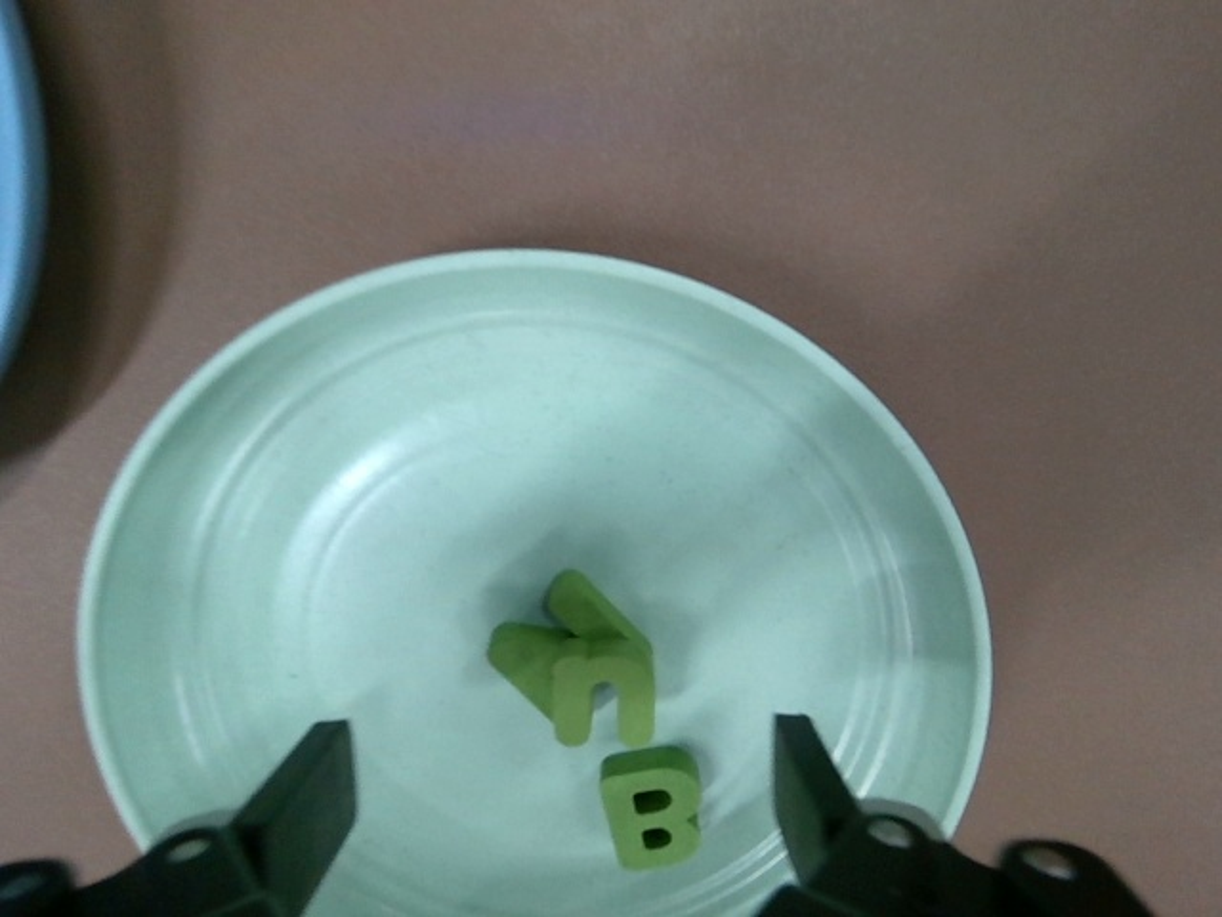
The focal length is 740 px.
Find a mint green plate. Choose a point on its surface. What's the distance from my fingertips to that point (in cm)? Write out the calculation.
Where the fingertips would meet: pixel (566, 730), depth ~ 16.4 cm
Mint green plate: pixel (367, 488), depth ~ 17.1 cm
Ahead = object depth - fingertip depth = 17.1 - 16.4 = 0.7 cm
Right of the fingertips ~ -4.7 cm
Down from the fingertips ~ -5.4 cm
Total distance = sqrt(ahead**2 + right**2 + down**2) = sqrt(0.7**2 + (-4.7)**2 + (-5.4)**2) = 7.2 cm
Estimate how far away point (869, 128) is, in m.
0.156
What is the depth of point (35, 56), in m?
0.155
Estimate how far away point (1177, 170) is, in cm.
15.6
